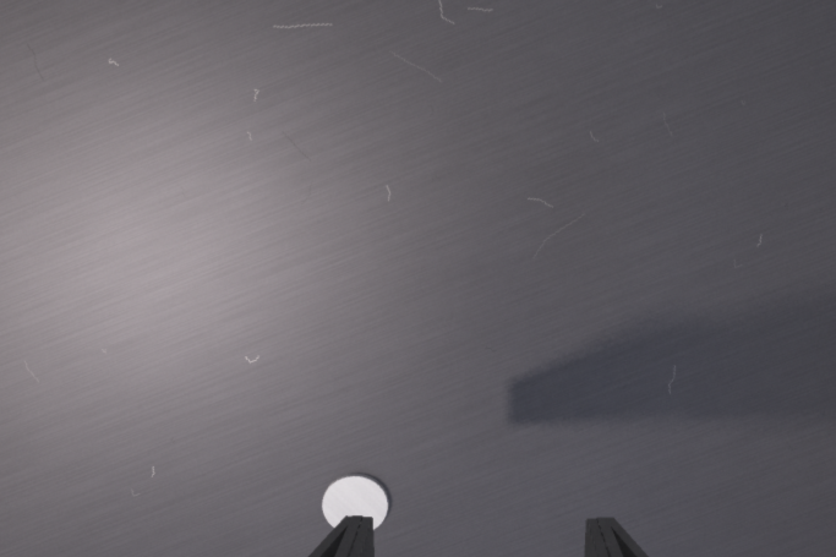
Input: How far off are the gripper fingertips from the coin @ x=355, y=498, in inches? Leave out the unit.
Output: 2.9
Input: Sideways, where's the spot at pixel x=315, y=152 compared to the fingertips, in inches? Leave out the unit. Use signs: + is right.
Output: -1.8
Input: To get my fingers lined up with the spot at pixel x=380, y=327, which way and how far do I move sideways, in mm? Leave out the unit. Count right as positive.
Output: -30
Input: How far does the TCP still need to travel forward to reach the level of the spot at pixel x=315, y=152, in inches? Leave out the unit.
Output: 2.3
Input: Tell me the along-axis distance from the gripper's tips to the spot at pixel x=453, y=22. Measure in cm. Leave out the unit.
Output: 6.1
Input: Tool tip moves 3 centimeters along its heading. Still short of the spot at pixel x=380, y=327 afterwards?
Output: Yes.
